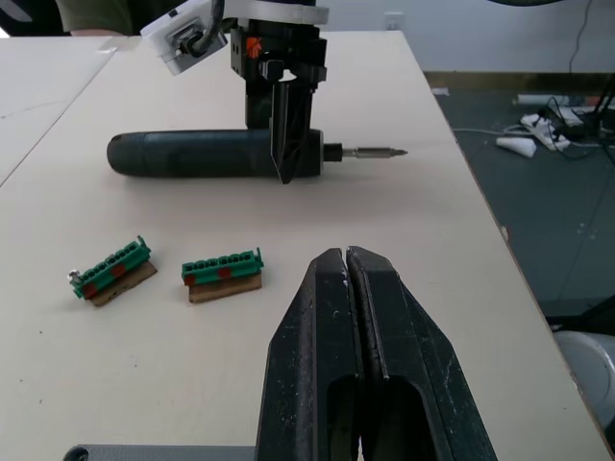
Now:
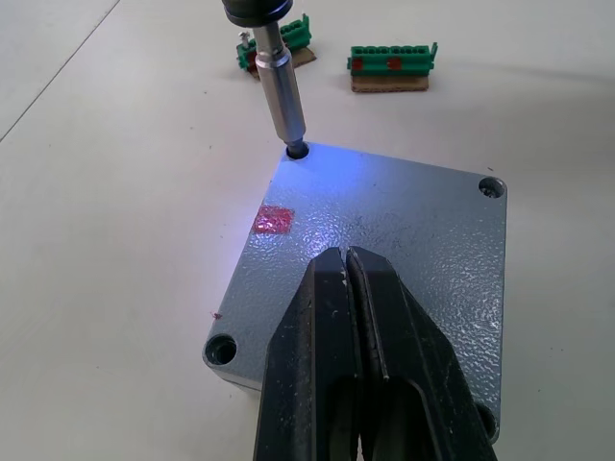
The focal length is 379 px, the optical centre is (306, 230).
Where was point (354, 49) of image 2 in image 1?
[184, 266]
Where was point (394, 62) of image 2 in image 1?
[224, 272]
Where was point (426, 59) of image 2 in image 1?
[252, 263]
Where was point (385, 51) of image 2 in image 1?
[214, 263]
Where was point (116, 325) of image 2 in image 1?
out of view
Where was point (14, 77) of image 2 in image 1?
out of view
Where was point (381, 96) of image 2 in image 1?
[219, 302]
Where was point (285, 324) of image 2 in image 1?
on the gripper
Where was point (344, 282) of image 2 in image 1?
on the gripper
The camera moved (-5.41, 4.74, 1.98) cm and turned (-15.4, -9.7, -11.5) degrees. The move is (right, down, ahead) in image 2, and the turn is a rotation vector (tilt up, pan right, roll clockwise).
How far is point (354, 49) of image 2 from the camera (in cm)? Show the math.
In image 1: (184, 266)
Lens distortion: small
Without the rotation = (184, 266) rotated by (15.4, 9.7, 11.5) degrees = (256, 146)
Disparity in x = 256 − 354 = -98 px
Pixels from centre = 256 − 306 = -50 px
Depth = (focal length × move right − pixels from centre × move ahead) / disparity = (379 × (-5.41) − (-50) × 1.98) / (-98) = (-2050.39 − (-99)) / (-98) = -1951.39 / (-98) = 19.9 cm
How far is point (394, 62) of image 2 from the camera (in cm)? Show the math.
In image 1: (224, 272)
Lens distortion: small
Without the rotation = (224, 272) rotated by (15.4, 9.7, 11.5) degrees = (292, 159)
Disparity in x = 292 − 394 = -102 px
Pixels from centre = 292 − 306 = -14 px
Depth = (focal length × move right − pixels from centre × move ahead) / disparity = (379 × (-5.41) − (-14) × 1.98) / (-102) = (-2050.39 − (-27.72)) / (-102) = -2022.67 / (-102) = 19.8 cm
